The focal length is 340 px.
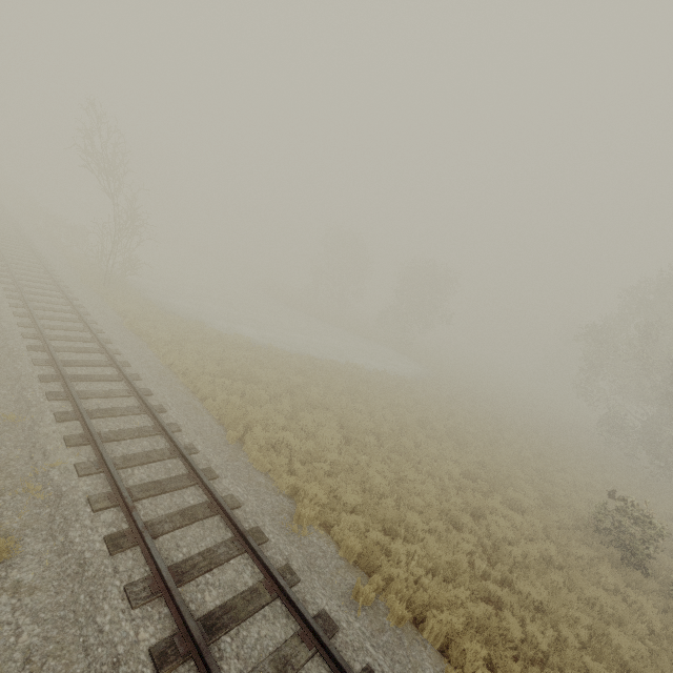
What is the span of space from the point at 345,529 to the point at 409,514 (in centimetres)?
217

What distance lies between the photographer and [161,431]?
866 centimetres

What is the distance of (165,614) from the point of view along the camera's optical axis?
4887 mm

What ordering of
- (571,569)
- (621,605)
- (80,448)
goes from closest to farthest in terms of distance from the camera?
(80,448), (621,605), (571,569)

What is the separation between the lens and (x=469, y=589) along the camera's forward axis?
26.6 feet

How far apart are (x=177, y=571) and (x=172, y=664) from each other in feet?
4.25

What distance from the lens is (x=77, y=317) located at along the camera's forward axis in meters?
13.8

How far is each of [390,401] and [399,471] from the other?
730 centimetres

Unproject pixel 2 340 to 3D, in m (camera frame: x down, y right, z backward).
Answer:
(0.11, -10.23, -10.31)

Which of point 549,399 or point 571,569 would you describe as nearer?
point 571,569

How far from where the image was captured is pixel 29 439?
715 centimetres

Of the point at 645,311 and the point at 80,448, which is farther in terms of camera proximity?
the point at 645,311

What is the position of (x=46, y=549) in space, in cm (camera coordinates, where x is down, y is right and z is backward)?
(334, -454, -527)

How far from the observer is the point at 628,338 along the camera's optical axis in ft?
75.8

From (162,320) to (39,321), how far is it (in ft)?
22.6

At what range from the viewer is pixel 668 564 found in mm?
12734

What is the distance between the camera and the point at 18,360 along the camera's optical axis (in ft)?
31.2

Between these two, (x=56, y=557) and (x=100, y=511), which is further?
(x=100, y=511)

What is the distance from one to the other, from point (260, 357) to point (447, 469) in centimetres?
1070

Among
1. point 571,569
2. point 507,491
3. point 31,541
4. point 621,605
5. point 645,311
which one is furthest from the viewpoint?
point 645,311

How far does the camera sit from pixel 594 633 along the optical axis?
27.0 ft

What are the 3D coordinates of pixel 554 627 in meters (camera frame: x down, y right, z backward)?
(6.90, 5.18, -7.98)
